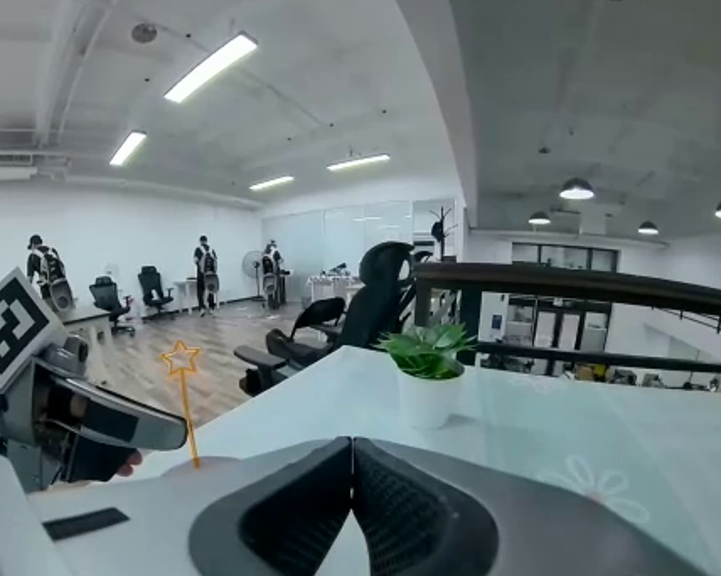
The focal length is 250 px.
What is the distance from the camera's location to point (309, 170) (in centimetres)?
573.0

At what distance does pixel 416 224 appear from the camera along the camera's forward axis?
5194 mm

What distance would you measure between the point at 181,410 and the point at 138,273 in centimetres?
417.9

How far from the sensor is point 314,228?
18.499 ft

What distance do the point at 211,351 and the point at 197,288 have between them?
275.0 cm

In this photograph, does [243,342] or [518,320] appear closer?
[243,342]

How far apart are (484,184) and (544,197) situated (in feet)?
5.11

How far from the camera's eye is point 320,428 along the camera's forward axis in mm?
366

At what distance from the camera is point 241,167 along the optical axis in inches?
217.72

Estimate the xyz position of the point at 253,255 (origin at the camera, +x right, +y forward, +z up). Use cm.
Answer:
(-255.6, 584.2, 81.4)

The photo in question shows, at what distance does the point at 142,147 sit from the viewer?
3.68 m

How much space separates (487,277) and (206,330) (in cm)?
416.3

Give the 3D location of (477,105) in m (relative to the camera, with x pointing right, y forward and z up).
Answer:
(1.583, 2.958, 2.526)

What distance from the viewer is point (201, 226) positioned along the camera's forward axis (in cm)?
520.9

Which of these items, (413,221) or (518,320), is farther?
(518,320)

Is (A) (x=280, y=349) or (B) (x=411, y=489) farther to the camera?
(A) (x=280, y=349)

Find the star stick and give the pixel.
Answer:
(184, 401)

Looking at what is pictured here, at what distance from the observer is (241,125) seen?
3912mm
